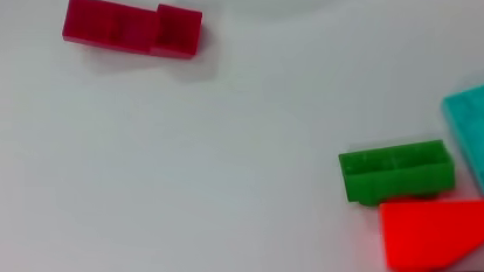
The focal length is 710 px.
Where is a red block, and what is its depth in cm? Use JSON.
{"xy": [428, 236], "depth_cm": 21.5}
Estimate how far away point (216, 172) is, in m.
0.247
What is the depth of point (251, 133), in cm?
24.7
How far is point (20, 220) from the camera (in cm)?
26.1
